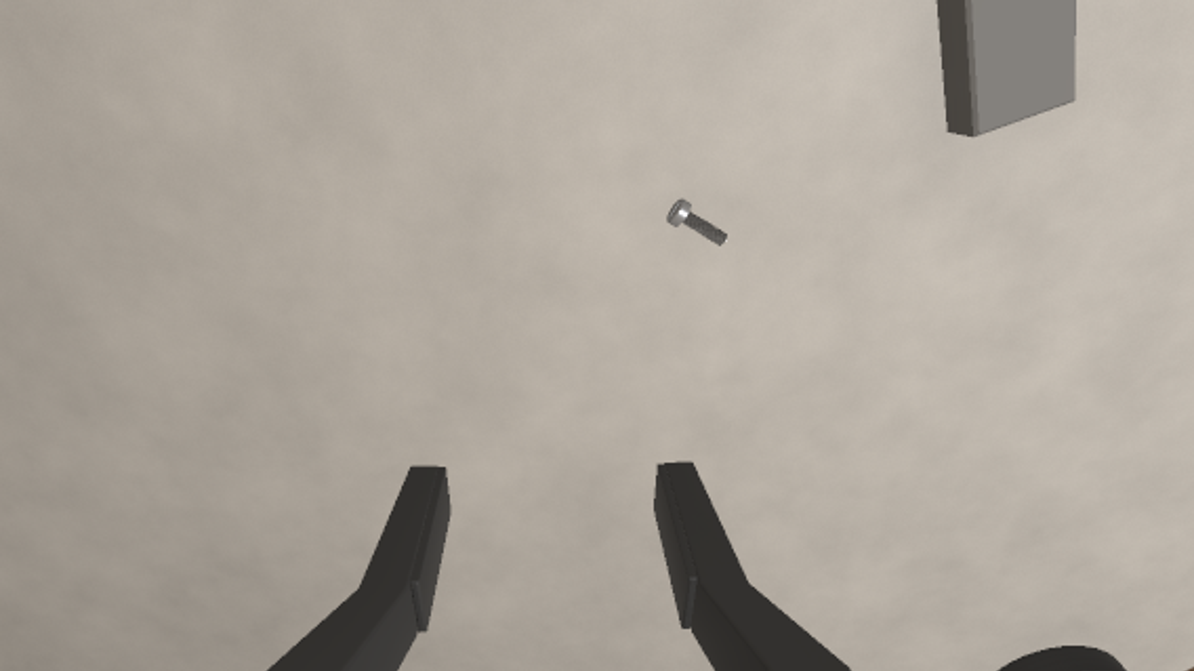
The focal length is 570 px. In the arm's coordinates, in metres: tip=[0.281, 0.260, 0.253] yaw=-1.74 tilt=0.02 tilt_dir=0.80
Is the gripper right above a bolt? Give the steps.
Bolt: at (694, 221)
Where the gripper would land: (553, 247)
Gap right in the picture: about 0.060 m
Gap up in the picture: about 0.013 m
Picture right, in the arm's axes = (cos(yaw), sin(yaw)) = (cos(-1.74), sin(-1.74)) = (-0.168, -0.986)
Picture up, in the arm's axes = (-sin(yaw), cos(yaw)) = (0.986, -0.168)
Move = gap right * picture right + gap up * picture up = 0.060 * (-0.168, -0.986) + 0.013 * (0.986, -0.168) = (0.003, -0.061) m
New position = tip + move = (0.281, 0.260) + (0.003, -0.061) = (0.284, 0.199) m
Distance to move = sqrt(0.003^2 + (-0.061)^2) = 0.061 m
Lined up (within 0.02 m)? 0.061 >= 0.02, so no
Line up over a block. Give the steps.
Block: at (1007, 13)
Where the gripper would land: (553, 247)
Gap right in the picture: about 0.156 m
Gap up in the picture: about 0.088 m
Picture right, in the arm's axes = (cos(yaw), sin(yaw)) = (cos(-1.74), sin(-1.74)) = (-0.168, -0.986)
Picture up, in the arm's axes = (-sin(yaw), cos(yaw)) = (0.986, -0.168)
Move = gap right * picture right + gap up * picture up = 0.156 * (-0.168, -0.986) + 0.088 * (0.986, -0.168) = (0.061, -0.169) m
New position = tip + move = (0.281, 0.260) + (0.061, -0.169) = (0.342, 0.091) m
Distance to move = sqrt(0.061^2 + (-0.169)^2) = 0.180 m
Lined up before the move (within 0.02 m)? 0.180 >= 0.02, so no
